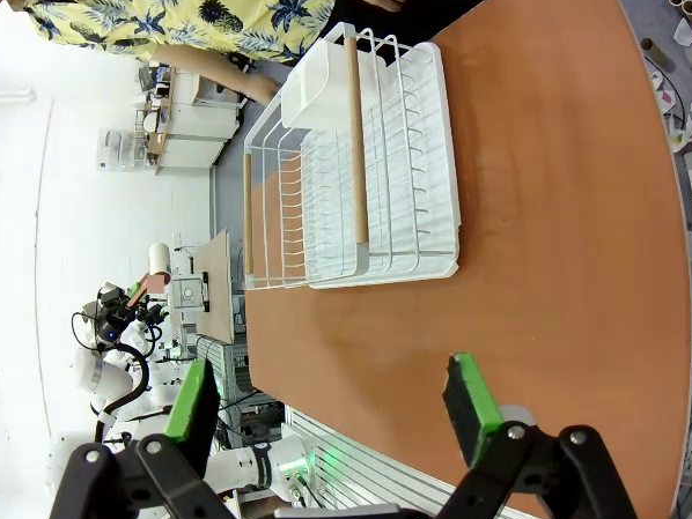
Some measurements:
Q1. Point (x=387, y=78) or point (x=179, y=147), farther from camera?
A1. point (x=179, y=147)

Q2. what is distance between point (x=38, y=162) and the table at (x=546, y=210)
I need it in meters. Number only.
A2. 4.25

